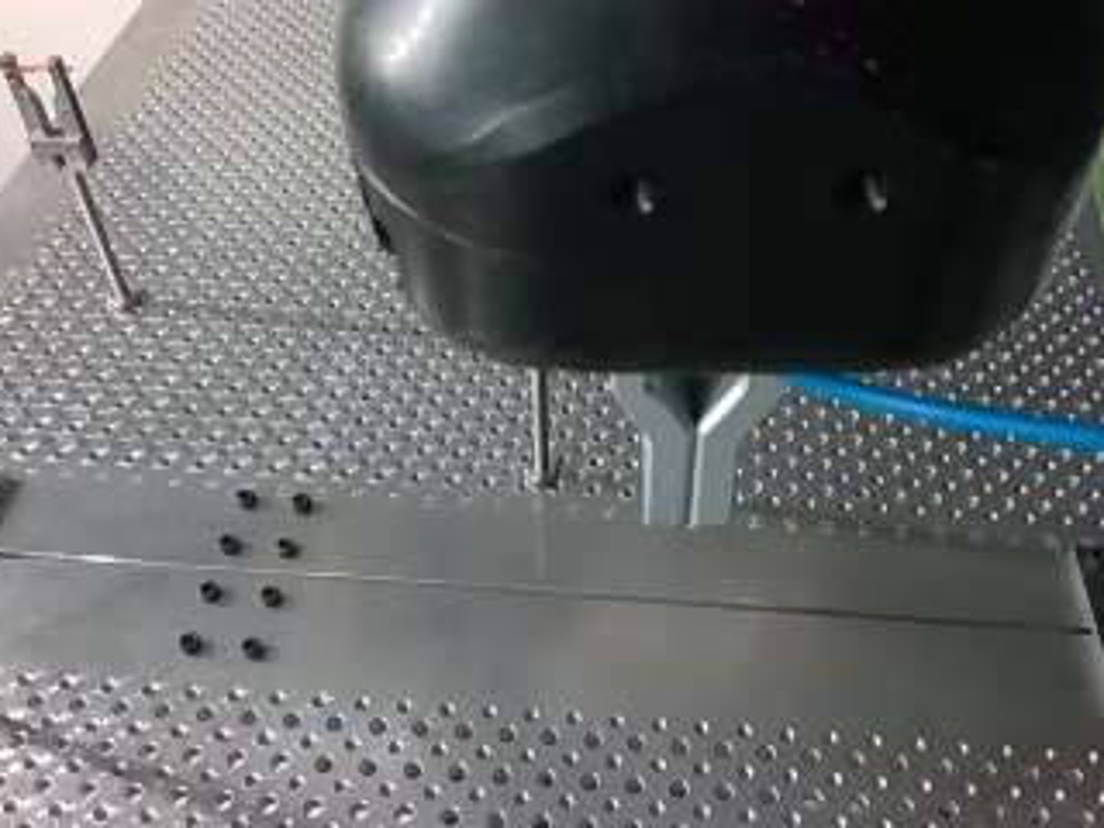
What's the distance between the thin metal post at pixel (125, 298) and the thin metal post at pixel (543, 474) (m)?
approx. 0.305 meters
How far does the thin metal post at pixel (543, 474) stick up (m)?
approx. 0.055 meters
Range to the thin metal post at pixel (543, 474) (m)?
approx. 0.589 meters
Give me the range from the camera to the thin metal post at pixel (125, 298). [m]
approx. 0.673 meters
